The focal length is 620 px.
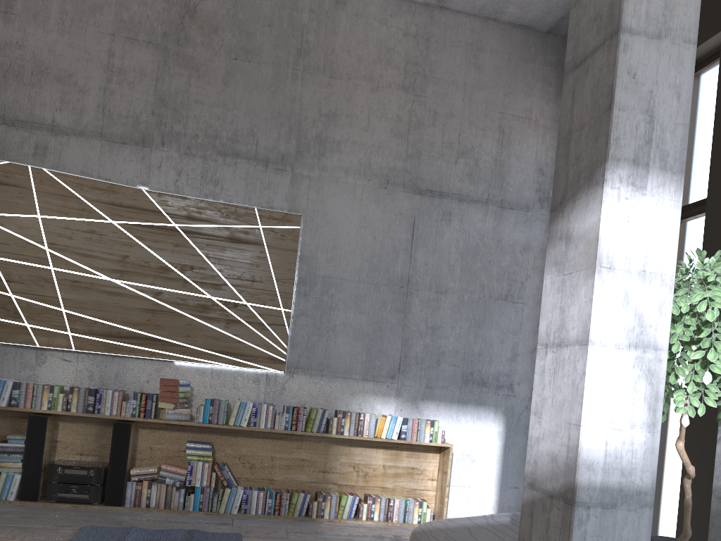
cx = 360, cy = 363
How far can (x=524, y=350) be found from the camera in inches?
251

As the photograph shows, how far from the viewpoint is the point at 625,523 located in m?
2.81

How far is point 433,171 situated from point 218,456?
3489 millimetres

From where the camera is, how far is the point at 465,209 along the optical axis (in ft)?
20.5

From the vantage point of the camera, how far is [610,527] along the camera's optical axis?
2797 mm

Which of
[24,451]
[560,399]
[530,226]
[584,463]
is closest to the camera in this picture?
[584,463]

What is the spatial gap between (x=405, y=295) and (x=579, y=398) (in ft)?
11.4

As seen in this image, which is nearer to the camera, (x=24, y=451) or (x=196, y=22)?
(x=24, y=451)

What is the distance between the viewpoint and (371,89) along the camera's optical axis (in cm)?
606

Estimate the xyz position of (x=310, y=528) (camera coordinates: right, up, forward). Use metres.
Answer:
(-0.43, -1.43, 5.36)

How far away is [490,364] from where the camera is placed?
6.31 metres

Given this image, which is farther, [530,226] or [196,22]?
[530,226]

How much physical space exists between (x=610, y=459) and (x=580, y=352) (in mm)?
502

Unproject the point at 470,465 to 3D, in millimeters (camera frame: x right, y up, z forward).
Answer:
(1119, -1039, 6270)

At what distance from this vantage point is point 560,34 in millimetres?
6444

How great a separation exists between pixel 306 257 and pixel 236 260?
0.66m

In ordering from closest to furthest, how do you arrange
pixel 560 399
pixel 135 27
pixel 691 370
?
pixel 560 399
pixel 691 370
pixel 135 27

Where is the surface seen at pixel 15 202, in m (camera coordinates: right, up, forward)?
(-2.88, 1.34, 5.16)

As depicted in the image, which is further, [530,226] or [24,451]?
[530,226]

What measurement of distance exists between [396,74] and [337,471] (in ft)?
13.0

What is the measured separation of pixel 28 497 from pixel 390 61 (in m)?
5.22

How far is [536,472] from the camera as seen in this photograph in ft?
10.3

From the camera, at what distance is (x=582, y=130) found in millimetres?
3040
